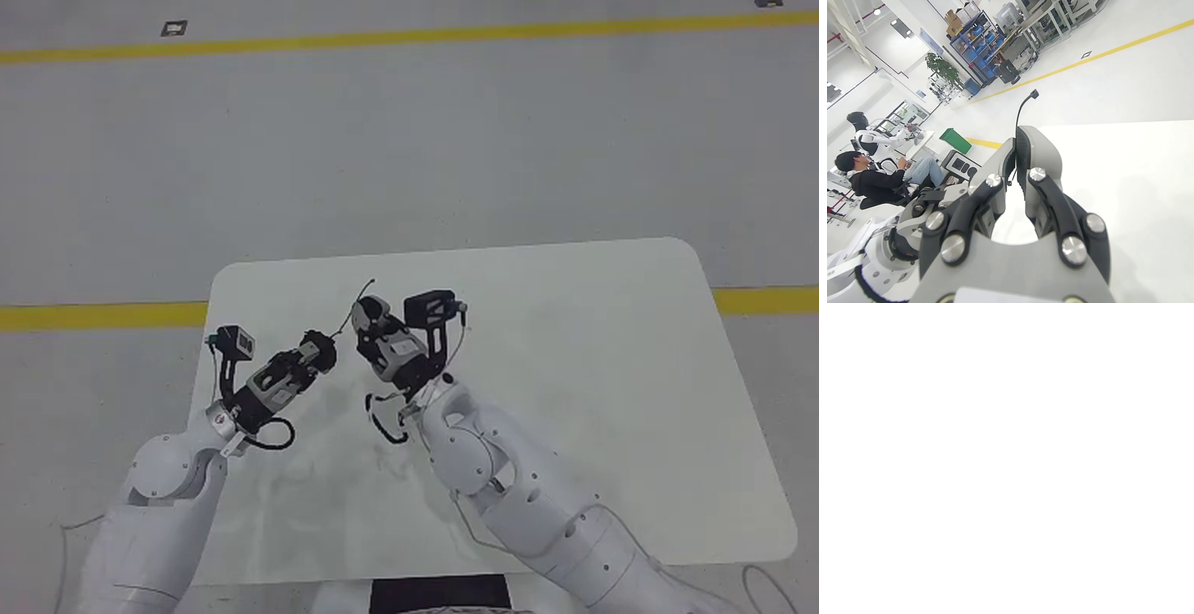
> How far from the camera would you say the spot at pixel (907, 201) is?
Along the camera's viewing axis, the spot at pixel (907, 201) is 6.1 feet out.
> Depth order question: does the spot at pixel (983, 133) come after the spot at pixel (1024, 238) going away from the camera? True or false?
True
> what depth is the spot at pixel (1166, 262) at
From where the picture was taken, the spot at pixel (1166, 262) is about 0.7 feet away.
> Please report the distance between the lens and the spot at pixel (1033, 58).
The depth of the spot at pixel (1033, 58) is 11.2 feet.
